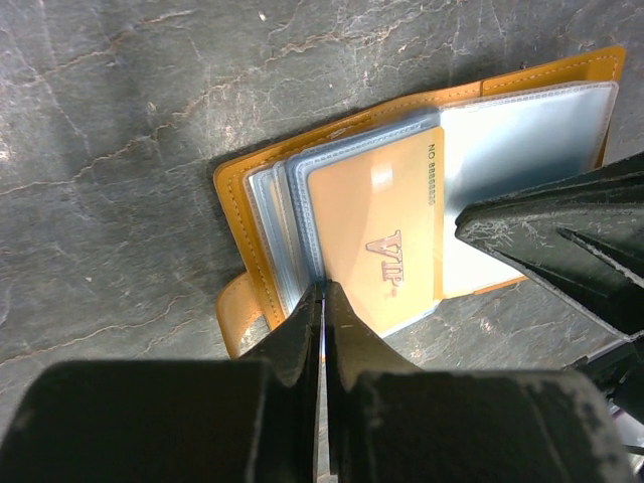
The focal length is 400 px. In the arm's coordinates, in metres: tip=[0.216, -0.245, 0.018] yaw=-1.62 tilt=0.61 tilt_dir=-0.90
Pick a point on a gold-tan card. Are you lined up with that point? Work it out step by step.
Gold-tan card: at (376, 200)
Where the gripper would land if it went straight down: (307, 278)
Gap right in the image ≈ 0.022 m
Gap up in the image ≈ 0.034 m
Image right, in the arm's axes = (cos(yaw), sin(yaw)) = (cos(-1.62), sin(-1.62)) = (-0.049, -0.999)
Image up, in the arm's axes = (-sin(yaw), cos(yaw)) = (0.999, -0.049)
Move = gap right × image right + gap up × image up = 0.022 × (-0.049, -0.999) + 0.034 × (0.999, -0.049) = (0.033, -0.024) m
Goal = tip + move = (0.216, -0.245) + (0.033, -0.024) = (0.249, -0.269) m
Distance to move = √(0.033² + (-0.024)²) = 0.041 m
Lined up (within 0.02 m)? 0.041 ≥ 0.02, so no
